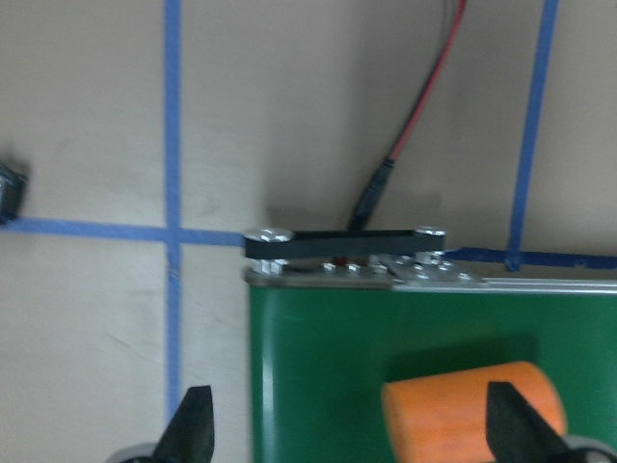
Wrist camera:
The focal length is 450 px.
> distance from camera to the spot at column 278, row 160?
298 mm
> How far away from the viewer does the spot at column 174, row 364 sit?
318 mm
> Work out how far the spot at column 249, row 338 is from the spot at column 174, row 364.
99 mm
